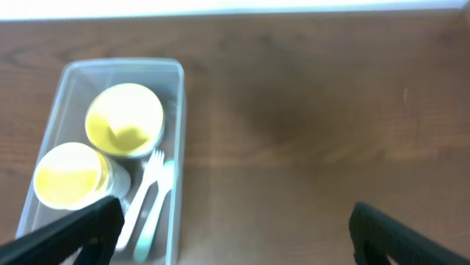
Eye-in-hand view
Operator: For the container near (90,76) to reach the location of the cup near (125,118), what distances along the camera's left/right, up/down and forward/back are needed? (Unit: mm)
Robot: right by 40 mm, down by 66 mm, forward by 36 mm
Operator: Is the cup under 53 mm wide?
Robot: no
